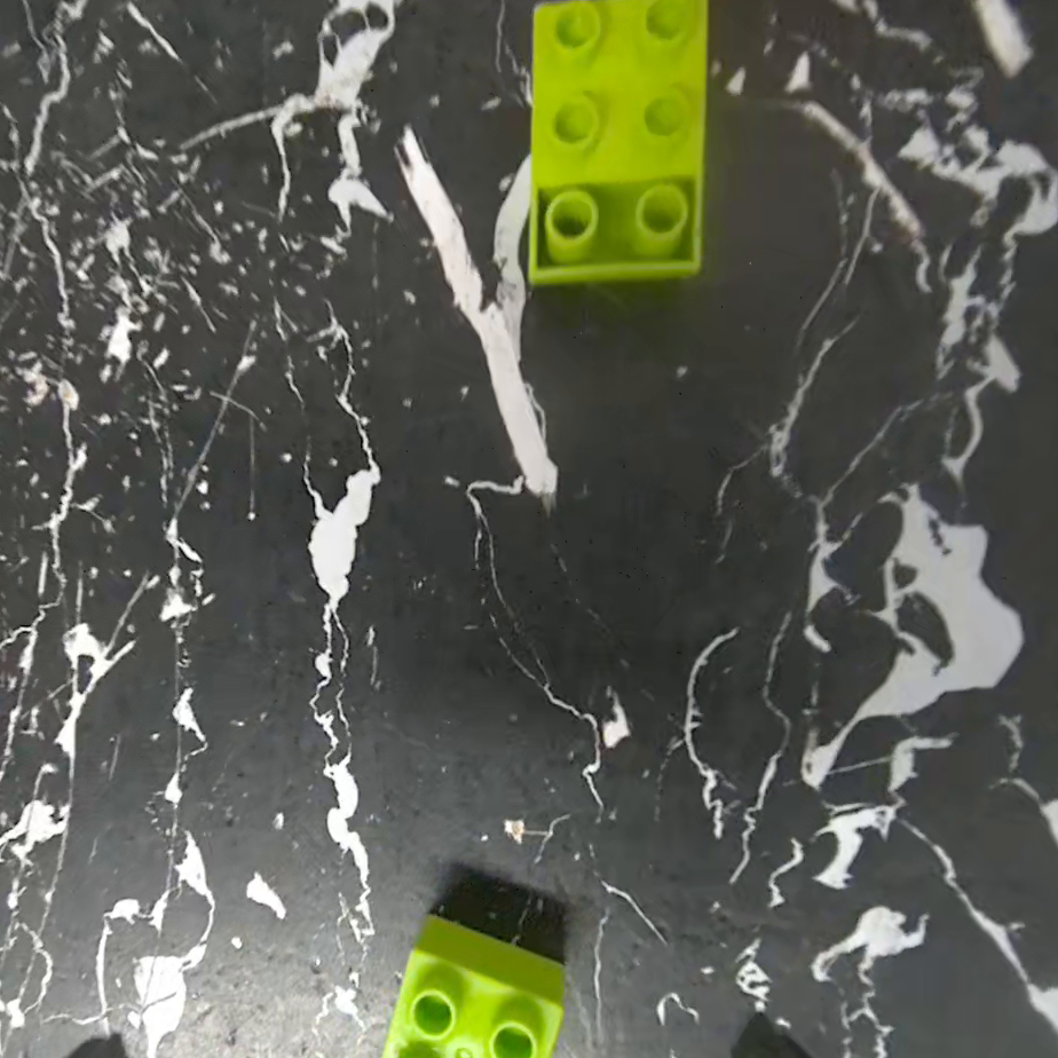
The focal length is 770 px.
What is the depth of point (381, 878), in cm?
17.4
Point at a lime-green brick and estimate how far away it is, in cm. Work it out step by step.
Position in the image: (620, 50)
Edges: (532, 134), (705, 138)
Span in the image = √((705 − 532)² + (138 − 134)²) = 173 px
Real span ≈ 3.2 cm
Distance from the camera = focal length × real span ÷ span in the image = 770 × 3.2 ÷ 173 = 14.2 cm
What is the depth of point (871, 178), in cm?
15.5
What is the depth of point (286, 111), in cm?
17.4
